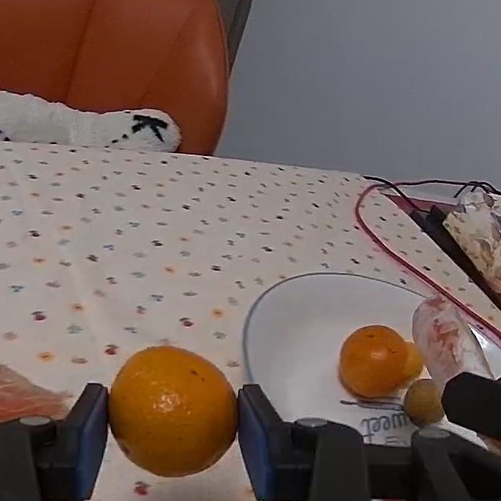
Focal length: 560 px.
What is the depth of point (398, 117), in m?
1.179
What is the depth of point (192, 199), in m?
0.485
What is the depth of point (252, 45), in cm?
171.9
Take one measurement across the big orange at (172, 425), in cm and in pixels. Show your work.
Physical span ≈ 3.7 cm
Endpoints: (172, 346), (172, 478)
Span in pixels = 478 − 346 = 132 px
